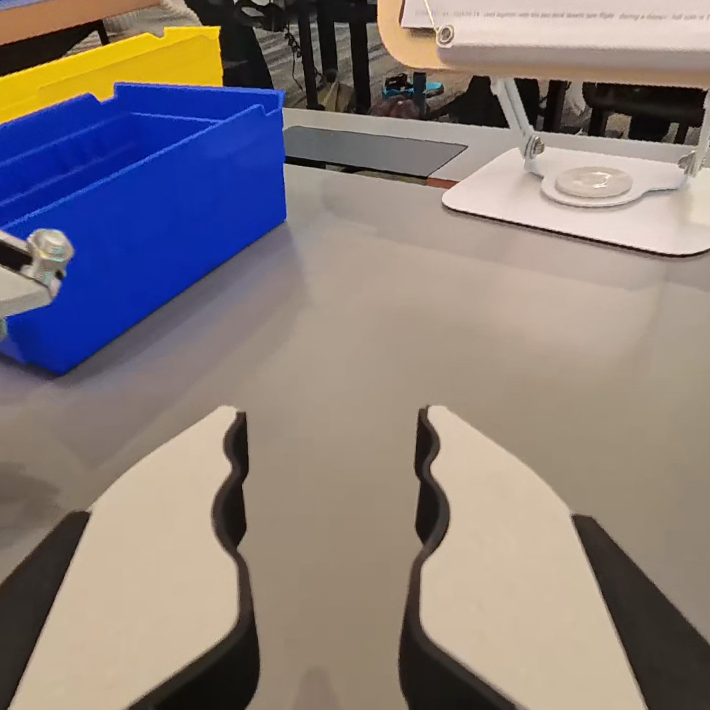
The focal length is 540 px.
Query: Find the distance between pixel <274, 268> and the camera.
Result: 46.5 cm
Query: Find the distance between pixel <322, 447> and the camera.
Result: 29.0 cm
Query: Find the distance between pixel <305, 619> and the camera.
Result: 20.8 cm
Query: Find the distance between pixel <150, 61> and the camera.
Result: 70.4 cm
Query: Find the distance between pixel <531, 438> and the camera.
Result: 28.4 cm
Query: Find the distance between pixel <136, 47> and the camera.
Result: 79.4 cm
